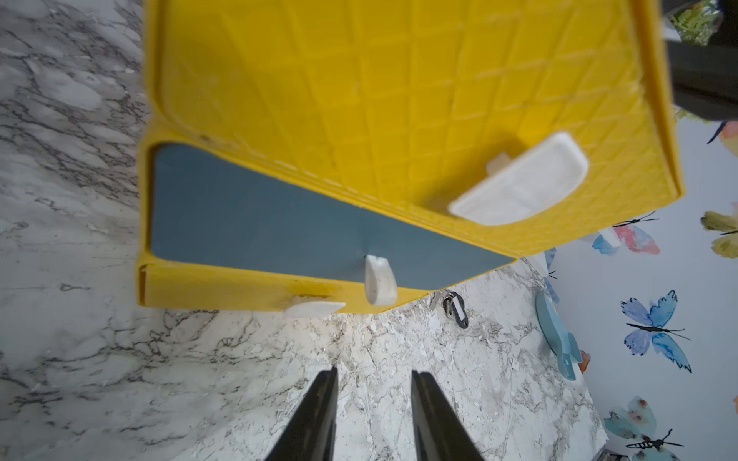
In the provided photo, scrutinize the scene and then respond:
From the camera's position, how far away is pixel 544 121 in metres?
0.066

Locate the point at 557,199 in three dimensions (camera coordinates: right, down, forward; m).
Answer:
(0.057, -0.010, 0.080)

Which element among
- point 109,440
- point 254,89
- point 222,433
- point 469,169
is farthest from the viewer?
point 222,433

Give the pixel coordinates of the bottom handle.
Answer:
[313, 309]

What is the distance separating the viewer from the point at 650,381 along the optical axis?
0.534 m

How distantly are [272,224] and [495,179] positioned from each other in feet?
0.241

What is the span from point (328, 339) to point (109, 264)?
15.4 centimetres

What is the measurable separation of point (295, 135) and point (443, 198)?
0.054 m

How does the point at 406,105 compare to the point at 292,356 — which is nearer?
the point at 406,105

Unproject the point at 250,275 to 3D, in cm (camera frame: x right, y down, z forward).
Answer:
(-6.1, 1.9, 12.8)

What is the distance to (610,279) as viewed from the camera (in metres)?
0.602

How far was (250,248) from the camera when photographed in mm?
105

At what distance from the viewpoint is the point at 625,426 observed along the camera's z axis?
0.549m

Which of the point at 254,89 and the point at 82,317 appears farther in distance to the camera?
the point at 82,317

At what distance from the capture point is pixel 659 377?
52.5cm

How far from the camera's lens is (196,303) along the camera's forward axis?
0.155 metres

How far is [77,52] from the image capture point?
0.627 ft
